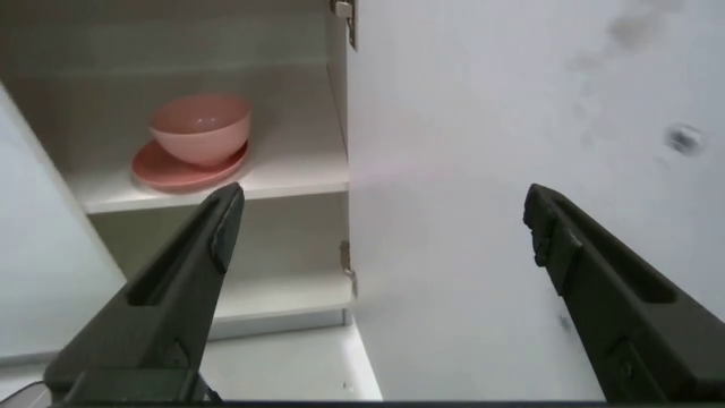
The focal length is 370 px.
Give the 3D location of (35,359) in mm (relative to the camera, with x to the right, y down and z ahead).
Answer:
(-636, 297, 721)

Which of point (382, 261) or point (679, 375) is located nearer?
point (679, 375)

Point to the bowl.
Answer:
[201, 128]

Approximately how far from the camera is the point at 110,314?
0.235ft

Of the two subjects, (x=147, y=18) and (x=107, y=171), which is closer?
(x=107, y=171)

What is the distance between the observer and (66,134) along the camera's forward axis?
609mm

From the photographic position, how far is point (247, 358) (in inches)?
28.80

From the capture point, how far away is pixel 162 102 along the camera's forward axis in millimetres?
676

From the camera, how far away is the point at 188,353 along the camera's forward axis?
3.27 inches

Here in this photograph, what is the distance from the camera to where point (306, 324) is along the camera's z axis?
2.531 ft

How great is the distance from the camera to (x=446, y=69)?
23.0 cm

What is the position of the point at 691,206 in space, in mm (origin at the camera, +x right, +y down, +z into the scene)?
(103, 0, 115)

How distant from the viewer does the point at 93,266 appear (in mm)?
511

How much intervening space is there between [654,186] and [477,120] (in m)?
0.102

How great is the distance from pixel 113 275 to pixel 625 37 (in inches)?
24.54

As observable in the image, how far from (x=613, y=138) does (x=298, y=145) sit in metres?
0.477

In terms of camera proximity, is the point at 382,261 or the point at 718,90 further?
the point at 382,261

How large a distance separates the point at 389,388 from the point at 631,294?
52.7cm
